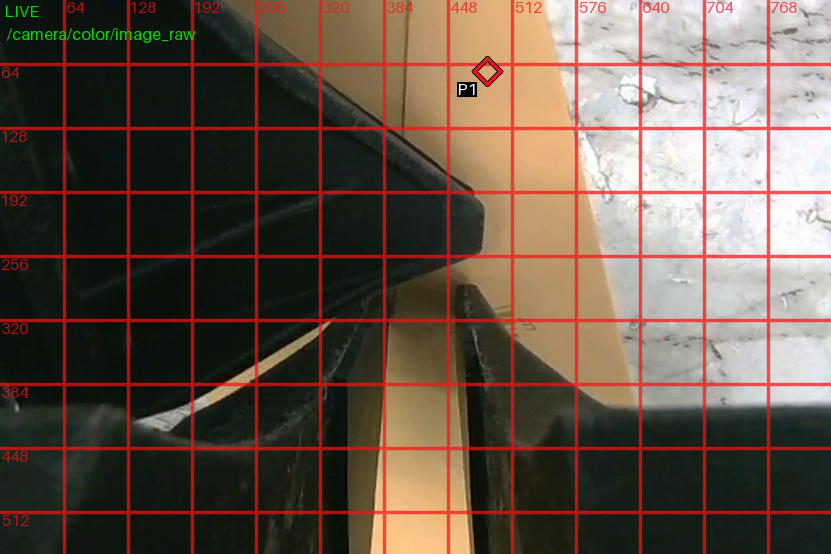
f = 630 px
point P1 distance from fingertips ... 55 millimeters.
